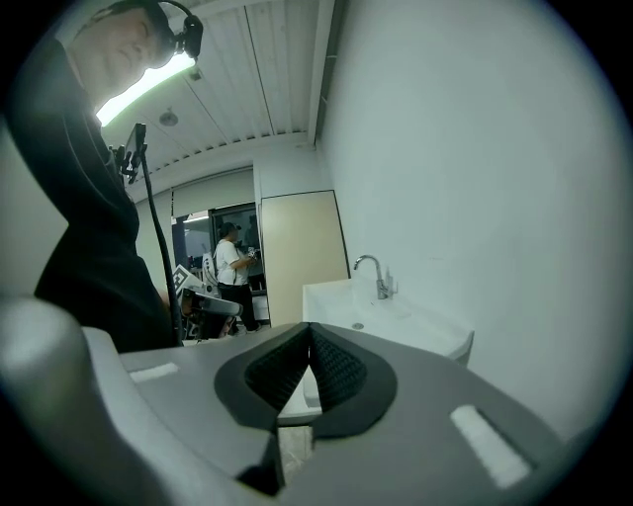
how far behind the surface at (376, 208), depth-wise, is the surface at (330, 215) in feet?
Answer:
2.8ft
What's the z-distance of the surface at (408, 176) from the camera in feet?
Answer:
1.7ft
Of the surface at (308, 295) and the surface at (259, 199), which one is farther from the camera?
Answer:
the surface at (259, 199)
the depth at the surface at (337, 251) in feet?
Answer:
5.3ft
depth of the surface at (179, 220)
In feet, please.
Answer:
7.3ft
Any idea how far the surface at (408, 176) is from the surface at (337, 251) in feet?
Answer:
3.8ft
